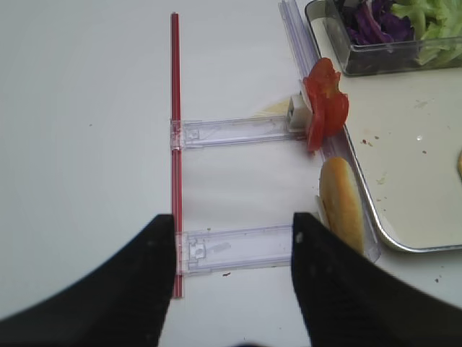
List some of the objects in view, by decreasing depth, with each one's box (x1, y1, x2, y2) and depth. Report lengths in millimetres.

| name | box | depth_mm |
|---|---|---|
| green lettuce | [391, 0, 462, 67] | 457 |
| purple cabbage | [342, 0, 414, 46] | 450 |
| clear plastic container | [305, 0, 462, 76] | 429 |
| metal tray | [305, 0, 462, 253] | 398 |
| red tomato slice | [308, 58, 341, 98] | 389 |
| red tomato slice | [324, 92, 349, 137] | 356 |
| red tomato slice | [303, 79, 325, 152] | 352 |
| bread bun | [320, 157, 365, 254] | 258 |

